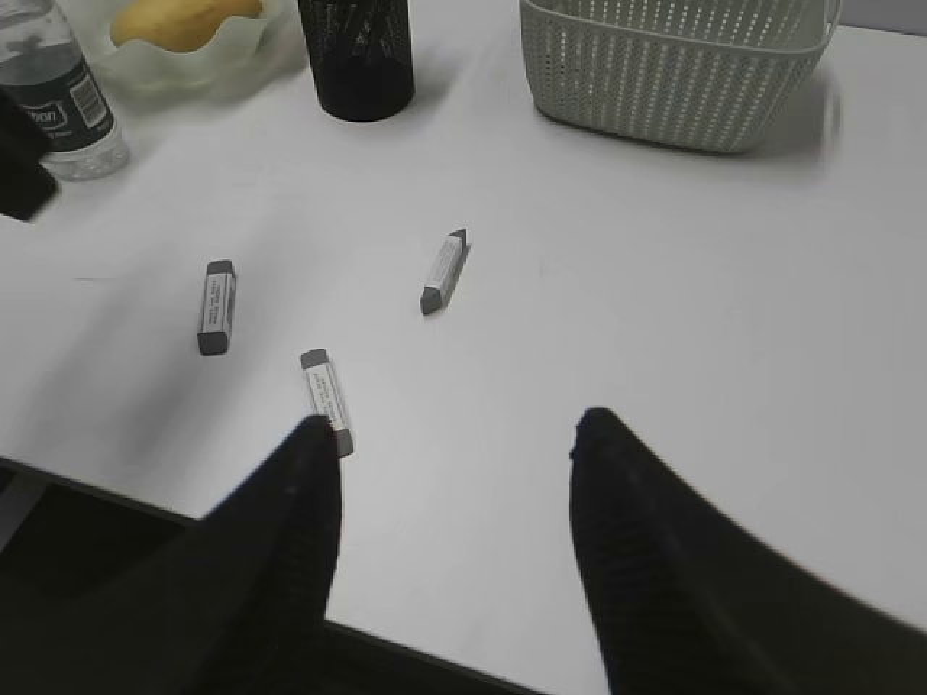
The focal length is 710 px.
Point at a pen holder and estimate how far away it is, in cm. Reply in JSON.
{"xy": [358, 42], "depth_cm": 47.8}
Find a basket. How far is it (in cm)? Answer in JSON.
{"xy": [684, 73], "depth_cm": 44.6}
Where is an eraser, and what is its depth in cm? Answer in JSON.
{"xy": [213, 336], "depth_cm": 39.4}
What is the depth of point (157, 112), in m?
0.530
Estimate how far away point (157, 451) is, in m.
0.361
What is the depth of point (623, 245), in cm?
44.3
